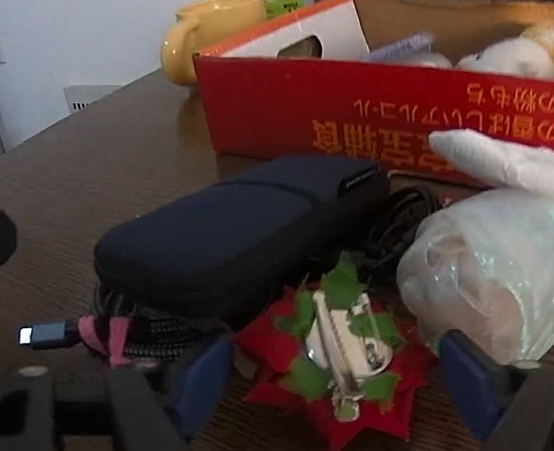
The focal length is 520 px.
What is the distance between the navy pouch at pixel [232, 238] and the red cardboard box at pixel [405, 126], measured point to point?
A. 5.1 inches
B. 11.3 inches
A
what depth is the navy pouch at pixel [232, 238] at
A. 7.0 inches
B. 13.5 inches
A
Let me check the distance from the red flower hair clip at pixel [342, 362] to the knotted plastic bag at pixel [502, 272].
A. 3.9 inches
B. 2.1 inches
C. 1.2 inches
B
Is it the red cardboard box at pixel [405, 126] or point [443, 265] that's closer to the camera?
A. point [443, 265]
B. the red cardboard box at pixel [405, 126]
A
